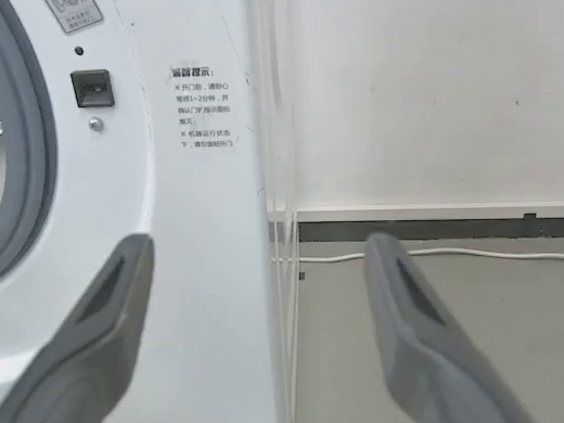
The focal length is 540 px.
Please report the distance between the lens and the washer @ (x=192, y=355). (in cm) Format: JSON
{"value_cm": 40.0}
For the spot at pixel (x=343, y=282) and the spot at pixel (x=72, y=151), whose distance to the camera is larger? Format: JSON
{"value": "spot at pixel (x=343, y=282)"}
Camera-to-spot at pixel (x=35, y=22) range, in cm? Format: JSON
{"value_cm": 31.3}
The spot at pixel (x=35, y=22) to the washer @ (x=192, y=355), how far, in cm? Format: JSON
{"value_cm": 25.1}
